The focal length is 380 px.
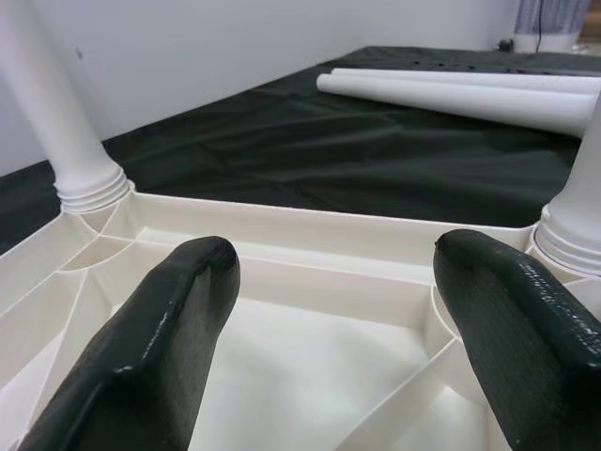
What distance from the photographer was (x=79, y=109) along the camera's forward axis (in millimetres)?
260

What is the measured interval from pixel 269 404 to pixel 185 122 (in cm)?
42.1

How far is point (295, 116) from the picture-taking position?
1.582 ft

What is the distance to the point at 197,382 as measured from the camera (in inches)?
2.90

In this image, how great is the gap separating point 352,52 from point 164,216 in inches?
25.82

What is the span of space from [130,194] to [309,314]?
0.549ft

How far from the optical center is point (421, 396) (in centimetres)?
15.2

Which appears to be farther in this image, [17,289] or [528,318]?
[17,289]

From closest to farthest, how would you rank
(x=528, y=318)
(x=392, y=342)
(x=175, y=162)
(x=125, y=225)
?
1. (x=528, y=318)
2. (x=392, y=342)
3. (x=125, y=225)
4. (x=175, y=162)

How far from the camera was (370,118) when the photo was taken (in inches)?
17.63

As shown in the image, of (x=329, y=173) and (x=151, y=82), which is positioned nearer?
(x=329, y=173)

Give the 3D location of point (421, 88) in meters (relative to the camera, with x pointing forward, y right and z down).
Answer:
(0.436, 0.135, -0.154)

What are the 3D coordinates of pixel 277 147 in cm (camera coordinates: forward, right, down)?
(41.2, -2.8, -8.2)

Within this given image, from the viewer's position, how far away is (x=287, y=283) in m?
0.209

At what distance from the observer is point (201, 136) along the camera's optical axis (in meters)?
0.452

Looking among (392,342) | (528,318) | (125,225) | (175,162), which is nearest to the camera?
(528,318)

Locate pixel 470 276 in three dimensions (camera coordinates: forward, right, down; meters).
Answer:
(0.083, 0.037, 0.012)

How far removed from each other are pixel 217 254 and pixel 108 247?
19.2 centimetres

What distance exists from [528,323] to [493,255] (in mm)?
19

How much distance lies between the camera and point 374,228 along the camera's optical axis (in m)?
0.224

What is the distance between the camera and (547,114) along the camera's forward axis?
1.158 ft

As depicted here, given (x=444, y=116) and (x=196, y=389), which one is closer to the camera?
(x=196, y=389)

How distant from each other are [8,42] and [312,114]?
323 mm
